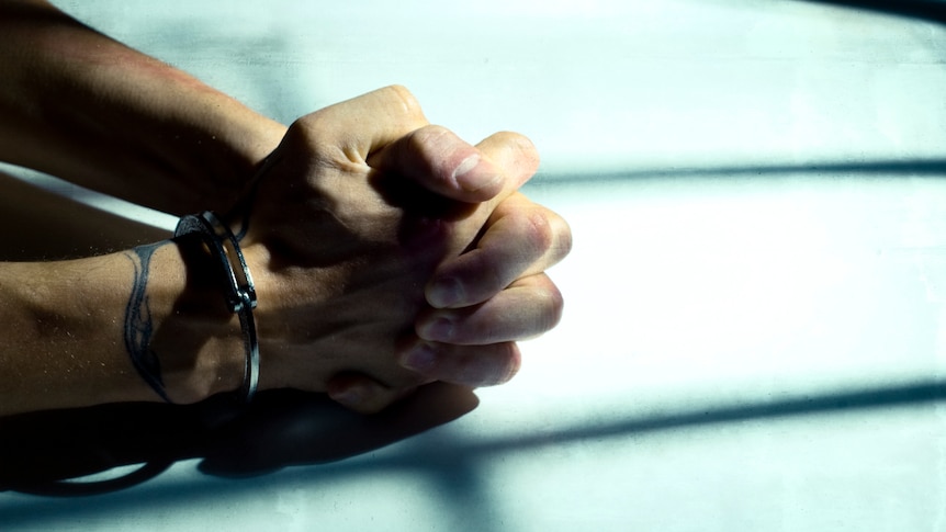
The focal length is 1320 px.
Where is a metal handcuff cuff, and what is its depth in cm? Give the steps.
Location: (232, 285)
Edge pixels: (205, 211), (251, 399)
Span in pixels = sqrt((251 - 205)^2 + (399 - 211)^2) = 194 px
Actual span: about 7.3 cm
Distance = focal length * actual span / span in pixels = 1320 * 7.3 / 194 = 49.7 cm
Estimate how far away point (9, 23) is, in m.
0.568
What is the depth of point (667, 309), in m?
0.572
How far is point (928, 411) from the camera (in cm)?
55.0
